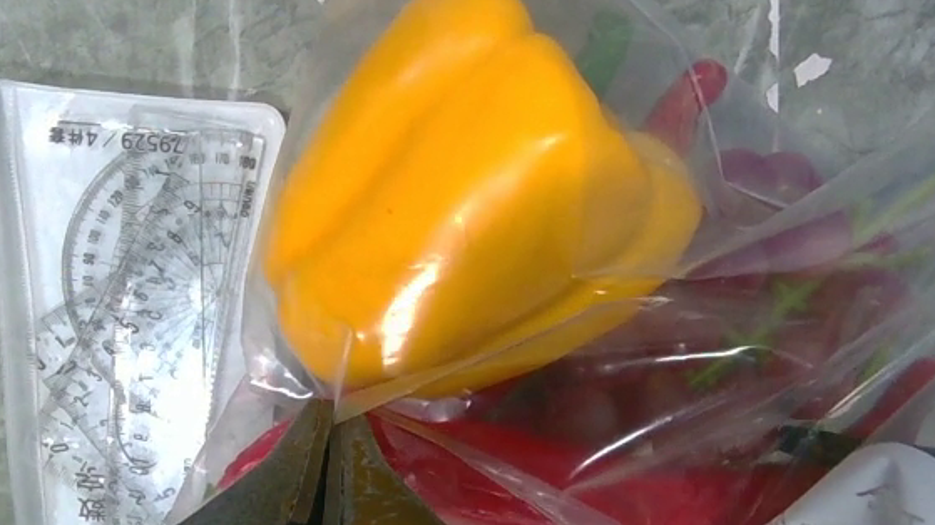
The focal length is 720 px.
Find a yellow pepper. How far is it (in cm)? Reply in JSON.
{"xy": [474, 191], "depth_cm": 11.1}
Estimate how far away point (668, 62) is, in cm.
17.6
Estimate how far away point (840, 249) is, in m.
0.182
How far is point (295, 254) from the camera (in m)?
0.129
